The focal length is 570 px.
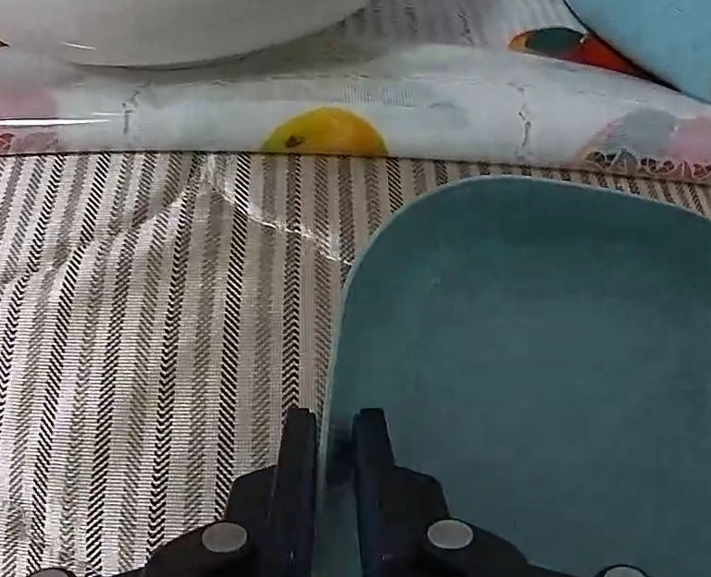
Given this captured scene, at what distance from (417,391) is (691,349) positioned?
88mm

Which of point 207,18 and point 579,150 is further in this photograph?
point 579,150

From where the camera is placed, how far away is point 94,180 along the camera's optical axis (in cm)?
16.6

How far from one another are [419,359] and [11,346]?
112 millimetres

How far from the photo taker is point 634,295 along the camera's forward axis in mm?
158

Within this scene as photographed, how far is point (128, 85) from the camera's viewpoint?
159mm

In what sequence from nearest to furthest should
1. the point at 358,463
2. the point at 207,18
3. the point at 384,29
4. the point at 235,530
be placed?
the point at 235,530 → the point at 358,463 → the point at 207,18 → the point at 384,29

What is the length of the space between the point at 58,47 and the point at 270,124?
0.229ft

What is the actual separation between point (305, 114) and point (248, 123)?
0.057 ft

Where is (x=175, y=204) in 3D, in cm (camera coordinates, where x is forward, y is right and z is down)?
(16.5, -5.4, -2.5)

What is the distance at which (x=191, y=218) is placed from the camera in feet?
0.538

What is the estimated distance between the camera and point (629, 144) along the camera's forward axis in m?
0.176

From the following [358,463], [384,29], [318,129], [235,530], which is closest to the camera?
[235,530]

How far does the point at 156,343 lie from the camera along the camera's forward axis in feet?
0.474

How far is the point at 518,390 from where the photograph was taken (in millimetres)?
146

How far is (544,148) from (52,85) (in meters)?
0.161

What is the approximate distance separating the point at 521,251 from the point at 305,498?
0.098m

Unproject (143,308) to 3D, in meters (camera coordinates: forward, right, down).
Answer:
(0.149, -0.058, 0.006)

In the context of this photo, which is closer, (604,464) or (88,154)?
(604,464)

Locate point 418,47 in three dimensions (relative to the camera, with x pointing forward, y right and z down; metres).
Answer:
(0.197, 0.024, -0.089)

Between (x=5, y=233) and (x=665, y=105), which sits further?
(x=665, y=105)

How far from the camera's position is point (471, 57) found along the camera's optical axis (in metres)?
0.190

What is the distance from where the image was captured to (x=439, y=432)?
0.139 meters
